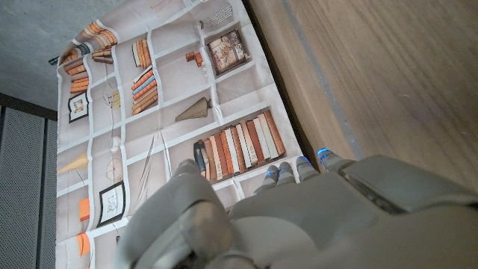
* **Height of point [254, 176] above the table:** 15.9 centimetres
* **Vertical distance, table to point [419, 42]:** 0.0 centimetres
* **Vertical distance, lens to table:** 11.6 centimetres
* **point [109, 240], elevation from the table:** 64.1 centimetres
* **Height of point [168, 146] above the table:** 39.8 centimetres
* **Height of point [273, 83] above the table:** 2.9 centimetres
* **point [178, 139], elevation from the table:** 36.2 centimetres
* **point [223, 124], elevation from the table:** 20.9 centimetres
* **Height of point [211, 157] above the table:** 26.6 centimetres
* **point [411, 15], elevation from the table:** 0.0 centimetres
